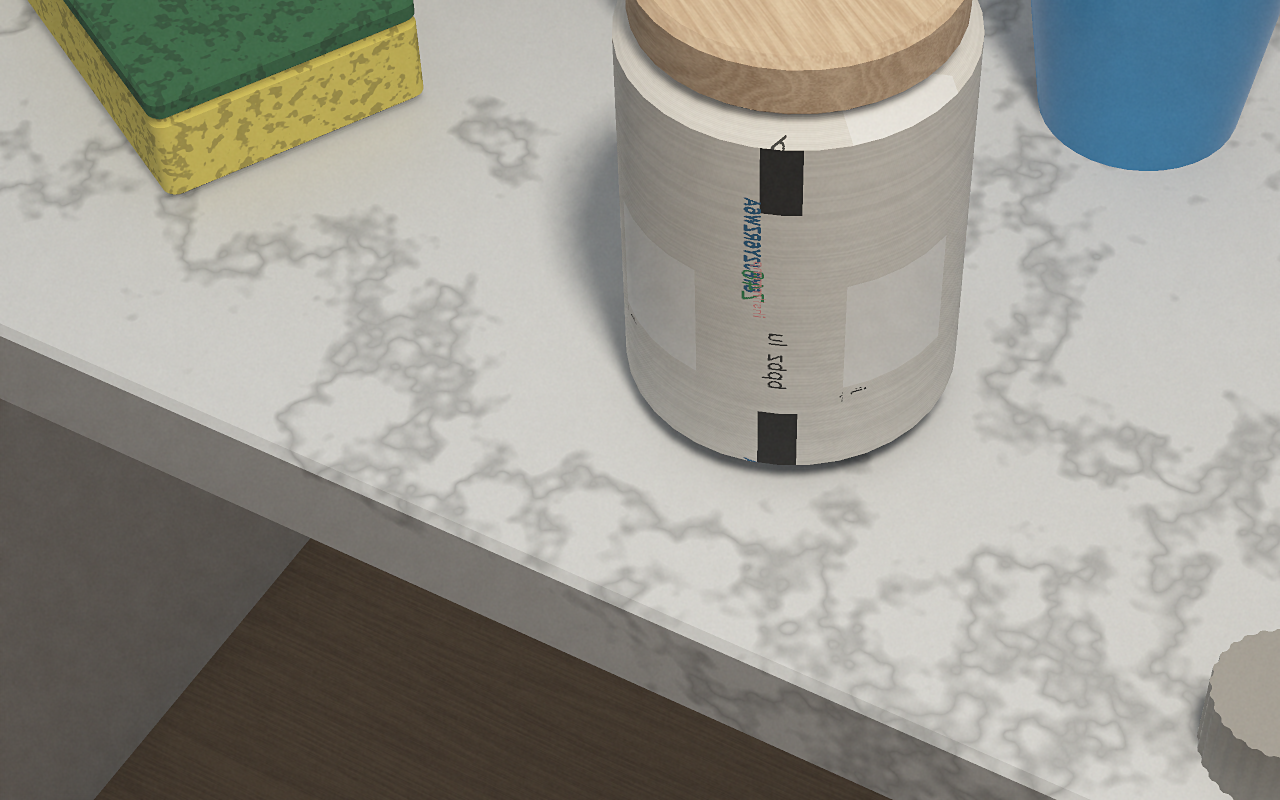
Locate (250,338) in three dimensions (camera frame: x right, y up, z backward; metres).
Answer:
(-0.093, 0.015, -0.622)

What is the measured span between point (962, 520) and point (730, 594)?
2.18 inches

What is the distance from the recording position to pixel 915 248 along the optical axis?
545mm

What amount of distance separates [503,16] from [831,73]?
8.41 inches

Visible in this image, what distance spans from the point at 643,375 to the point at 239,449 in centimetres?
9.6

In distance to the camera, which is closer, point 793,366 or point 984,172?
point 793,366

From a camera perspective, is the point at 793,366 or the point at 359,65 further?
the point at 359,65

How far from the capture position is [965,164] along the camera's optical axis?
21.50 inches

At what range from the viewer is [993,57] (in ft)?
2.24

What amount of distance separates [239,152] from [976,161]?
0.605ft

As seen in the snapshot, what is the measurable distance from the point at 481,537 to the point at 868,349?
0.10 metres

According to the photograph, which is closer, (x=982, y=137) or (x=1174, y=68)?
(x=1174, y=68)

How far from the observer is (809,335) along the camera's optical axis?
1.811 feet

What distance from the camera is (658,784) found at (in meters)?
1.32

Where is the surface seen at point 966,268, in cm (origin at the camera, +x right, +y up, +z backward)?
(7.9, 3.2, -63.1)

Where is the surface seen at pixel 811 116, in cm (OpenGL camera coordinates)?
(3.4, 5.5, -51.2)

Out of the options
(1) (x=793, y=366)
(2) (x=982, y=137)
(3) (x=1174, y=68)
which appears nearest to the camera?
(1) (x=793, y=366)

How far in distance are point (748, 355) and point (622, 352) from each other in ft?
0.21

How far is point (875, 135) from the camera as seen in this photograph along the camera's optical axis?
0.51 m

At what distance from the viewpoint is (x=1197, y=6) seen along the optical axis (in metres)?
0.60

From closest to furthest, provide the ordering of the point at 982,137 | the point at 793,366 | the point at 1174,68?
the point at 793,366, the point at 1174,68, the point at 982,137

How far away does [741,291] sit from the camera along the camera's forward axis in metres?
0.55

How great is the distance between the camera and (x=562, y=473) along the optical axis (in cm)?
59.1
